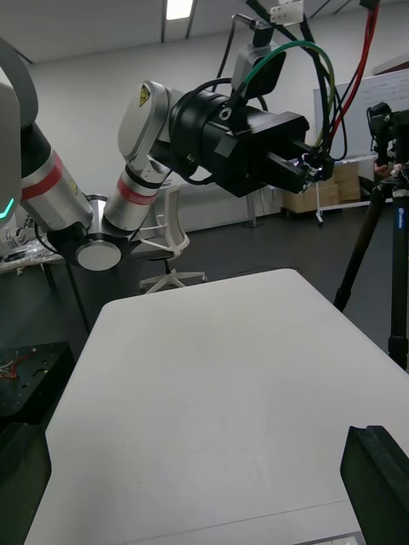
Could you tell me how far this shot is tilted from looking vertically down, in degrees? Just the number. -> 72
